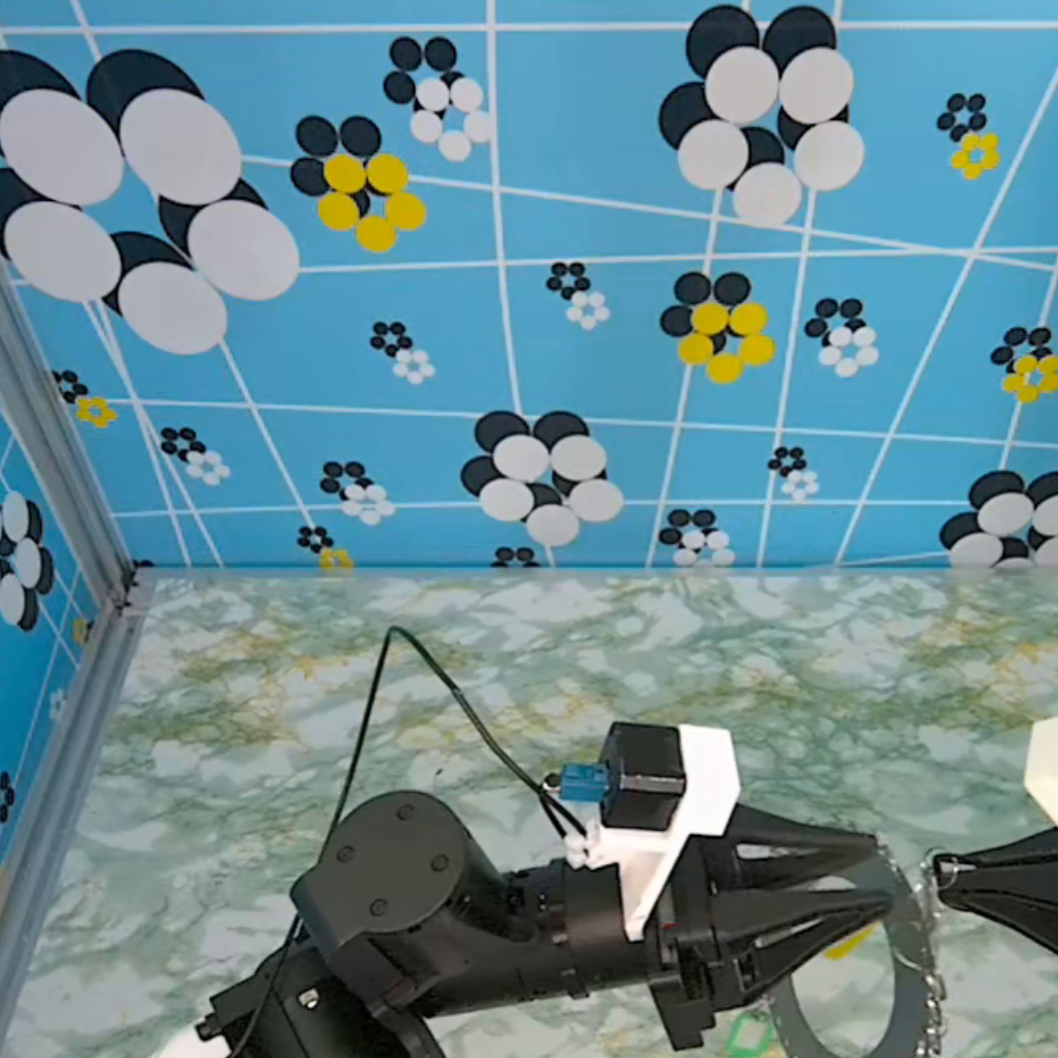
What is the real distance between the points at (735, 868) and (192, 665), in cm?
79.3
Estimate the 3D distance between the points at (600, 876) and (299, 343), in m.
0.755
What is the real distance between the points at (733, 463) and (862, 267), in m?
0.229
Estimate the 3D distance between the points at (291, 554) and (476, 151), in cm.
49.3
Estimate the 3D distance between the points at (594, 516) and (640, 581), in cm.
8.3
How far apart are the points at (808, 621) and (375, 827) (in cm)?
81.0
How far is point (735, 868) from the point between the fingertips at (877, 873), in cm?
6.5
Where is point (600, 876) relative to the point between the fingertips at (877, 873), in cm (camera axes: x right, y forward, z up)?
-11.7, -2.4, 0.3
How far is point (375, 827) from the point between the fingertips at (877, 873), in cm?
21.0
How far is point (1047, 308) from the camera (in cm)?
102.8
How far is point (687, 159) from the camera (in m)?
0.925
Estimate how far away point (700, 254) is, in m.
0.995
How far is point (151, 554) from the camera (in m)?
1.261
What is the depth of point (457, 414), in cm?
111.5
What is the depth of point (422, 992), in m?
0.490
